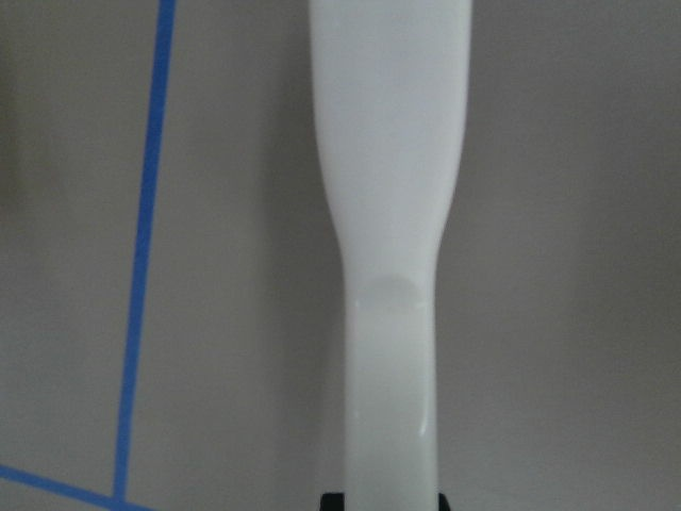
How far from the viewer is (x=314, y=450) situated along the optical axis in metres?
0.31

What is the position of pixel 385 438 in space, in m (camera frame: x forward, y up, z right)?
(0.140, -0.052, 0.012)

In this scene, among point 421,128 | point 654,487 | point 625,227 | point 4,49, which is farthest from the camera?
point 4,49

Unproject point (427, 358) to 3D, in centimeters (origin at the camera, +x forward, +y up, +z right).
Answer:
(14.4, -3.0, 2.5)

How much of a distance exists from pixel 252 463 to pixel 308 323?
104 millimetres

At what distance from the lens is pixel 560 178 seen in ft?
0.83

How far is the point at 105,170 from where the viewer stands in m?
0.30

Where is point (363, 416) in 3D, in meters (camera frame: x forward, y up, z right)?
(0.141, -0.047, 0.006)

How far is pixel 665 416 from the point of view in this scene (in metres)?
0.27

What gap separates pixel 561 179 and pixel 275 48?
0.550 ft

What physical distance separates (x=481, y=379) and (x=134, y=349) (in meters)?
0.22

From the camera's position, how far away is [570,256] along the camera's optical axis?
26.0 cm

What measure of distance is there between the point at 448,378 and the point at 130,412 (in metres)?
0.21

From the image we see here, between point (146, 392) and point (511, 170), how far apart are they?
264 mm

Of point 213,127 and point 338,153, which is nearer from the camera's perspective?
point 338,153

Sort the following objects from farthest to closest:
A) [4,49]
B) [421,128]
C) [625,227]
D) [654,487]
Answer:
[4,49]
[654,487]
[625,227]
[421,128]

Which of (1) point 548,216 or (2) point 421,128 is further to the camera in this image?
(1) point 548,216

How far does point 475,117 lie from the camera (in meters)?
0.26

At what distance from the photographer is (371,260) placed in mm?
141

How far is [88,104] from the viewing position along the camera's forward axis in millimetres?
294

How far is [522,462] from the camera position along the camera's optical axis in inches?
11.24

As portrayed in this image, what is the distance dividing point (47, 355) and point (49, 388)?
0.079ft

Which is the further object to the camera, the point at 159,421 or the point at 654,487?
the point at 159,421
